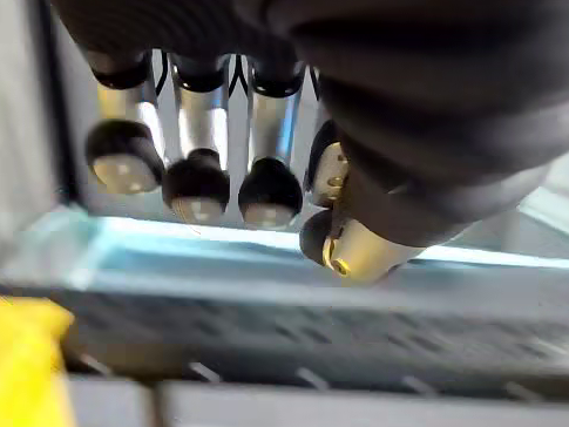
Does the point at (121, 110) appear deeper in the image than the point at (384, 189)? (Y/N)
Y
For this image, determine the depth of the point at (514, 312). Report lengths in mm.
312 mm or so.
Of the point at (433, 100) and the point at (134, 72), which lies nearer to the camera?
The point at (433, 100), I think.
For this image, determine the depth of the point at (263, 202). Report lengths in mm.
About 122 mm from the camera.
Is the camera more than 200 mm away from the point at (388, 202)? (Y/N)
N
